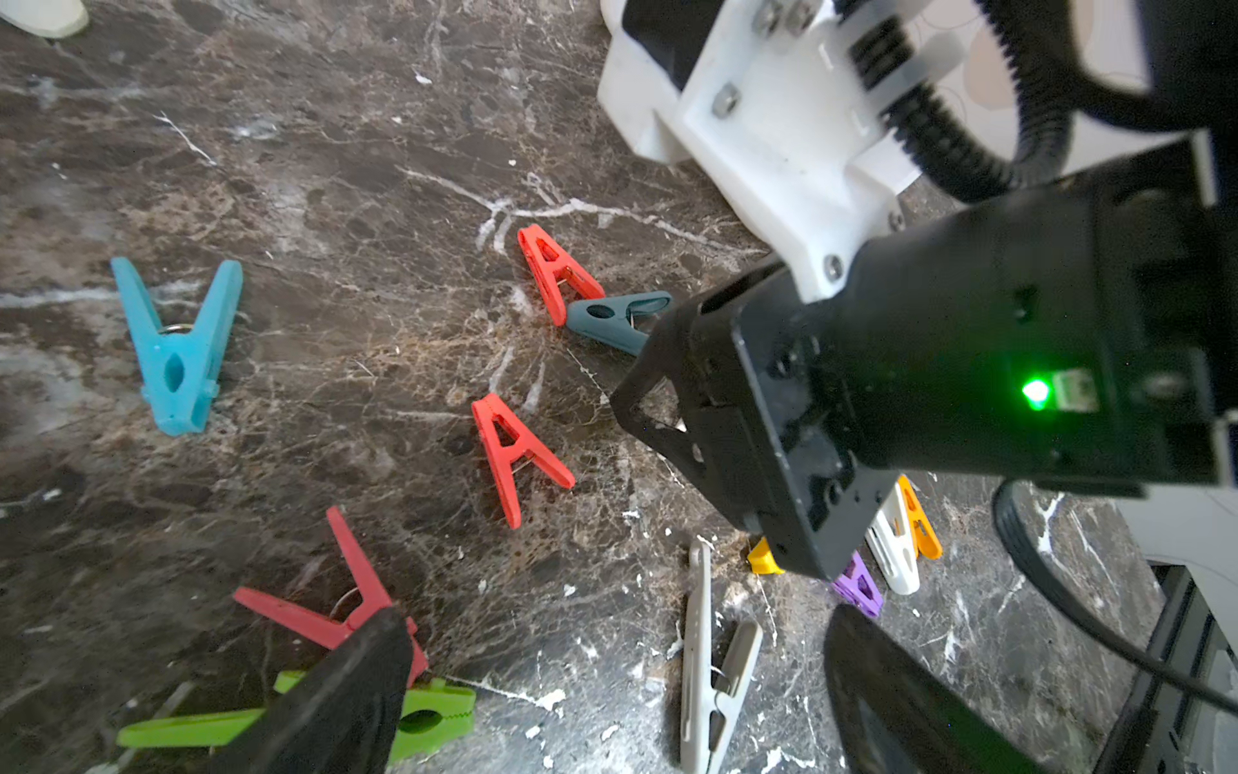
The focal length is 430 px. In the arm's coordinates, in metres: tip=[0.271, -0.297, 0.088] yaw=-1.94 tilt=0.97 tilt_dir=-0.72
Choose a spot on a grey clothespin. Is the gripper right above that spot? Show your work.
Grey clothespin: at (707, 700)
Going straight down, the gripper lands at: (516, 615)
Gap right in the image ≈ 0.073 m
Gap up in the image ≈ -0.028 m
Image right, in the arm's axes = (cos(yaw), sin(yaw)) = (cos(-1.94), sin(-1.94)) = (-0.361, -0.933)
Image up, in the arm's axes = (-sin(yaw), cos(yaw)) = (0.933, -0.361)
Move = gap right * image right + gap up * image up = 0.073 * (-0.361, -0.933) + (-0.028) * (0.933, -0.361) = (-0.052, -0.058) m
New position = tip + move = (0.271, -0.297) + (-0.052, -0.058) = (0.219, -0.355) m
Distance to move = sqrt((-0.052)^2 + (-0.058)^2) = 0.078 m
Lined up (within 0.02 m)? 0.078 >= 0.02, so no
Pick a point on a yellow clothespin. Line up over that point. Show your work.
Yellow clothespin: at (922, 530)
Going straight down, the gripper lands at: (516, 615)
Gap right in the image ≈ 0.247 m
Gap up in the image ≈ 0.040 m
Image right, in the arm's axes = (cos(yaw), sin(yaw)) = (cos(-1.94), sin(-1.94)) = (-0.361, -0.933)
Image up, in the arm's axes = (-sin(yaw), cos(yaw)) = (0.933, -0.361)
Move = gap right * image right + gap up * image up = 0.247 * (-0.361, -0.933) + 0.040 * (0.933, -0.361) = (-0.052, -0.245) m
New position = tip + move = (0.271, -0.297) + (-0.052, -0.245) = (0.219, -0.542) m
Distance to move = sqrt((-0.052)^2 + (-0.245)^2) = 0.250 m
Lined up to begin with (within 0.02 m)? 0.250 >= 0.02, so no
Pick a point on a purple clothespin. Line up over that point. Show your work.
Purple clothespin: at (857, 589)
Going straight down, the gripper lands at: (516, 615)
Gap right in the image ≈ 0.175 m
Gap up in the image ≈ 0.009 m
Image right, in the arm's axes = (cos(yaw), sin(yaw)) = (cos(-1.94), sin(-1.94)) = (-0.361, -0.933)
Image up, in the arm's axes = (-sin(yaw), cos(yaw)) = (0.933, -0.361)
Move = gap right * image right + gap up * image up = 0.175 * (-0.361, -0.933) + 0.009 * (0.933, -0.361) = (-0.055, -0.167) m
New position = tip + move = (0.271, -0.297) + (-0.055, -0.167) = (0.216, -0.464) m
Distance to move = sqrt((-0.055)^2 + (-0.167)^2) = 0.176 m
Lined up to begin with (within 0.02 m)? 0.176 >= 0.02, so no
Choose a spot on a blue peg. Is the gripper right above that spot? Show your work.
Blue peg: at (599, 318)
Going straight down, the gripper lands at: (516, 615)
Gap right in the image ≈ 0.026 m
Gap up in the image ≈ 0.121 m
Image right, in the arm's axes = (cos(yaw), sin(yaw)) = (cos(-1.94), sin(-1.94)) = (-0.361, -0.933)
Image up, in the arm's axes = (-sin(yaw), cos(yaw)) = (0.933, -0.361)
Move = gap right * image right + gap up * image up = 0.026 * (-0.361, -0.933) + 0.121 * (0.933, -0.361) = (0.104, -0.068) m
New position = tip + move = (0.271, -0.297) + (0.104, -0.068) = (0.375, -0.365) m
Distance to move = sqrt(0.104^2 + (-0.068)^2) = 0.124 m
Lined up (within 0.02 m)? 0.124 >= 0.02, so no
